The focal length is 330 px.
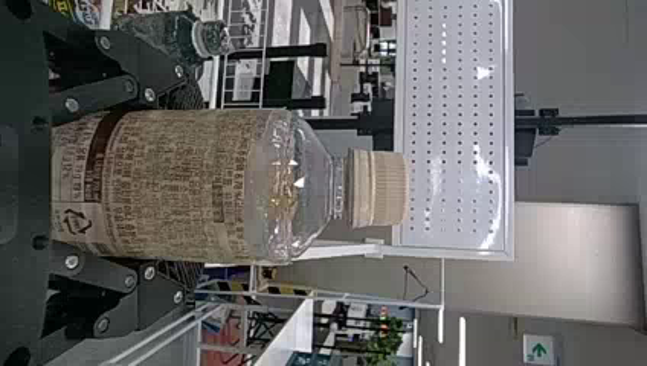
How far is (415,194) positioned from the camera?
1.792 ft

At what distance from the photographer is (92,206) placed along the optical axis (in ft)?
0.35
